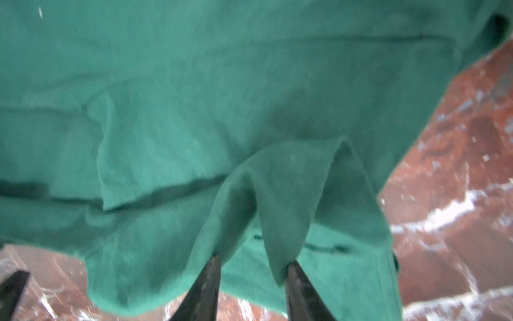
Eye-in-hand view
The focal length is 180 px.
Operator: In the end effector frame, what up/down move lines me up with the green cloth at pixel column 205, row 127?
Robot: 5.0 cm up
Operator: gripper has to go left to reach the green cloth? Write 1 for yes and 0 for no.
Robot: 1
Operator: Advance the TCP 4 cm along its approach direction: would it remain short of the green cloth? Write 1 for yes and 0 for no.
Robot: 1
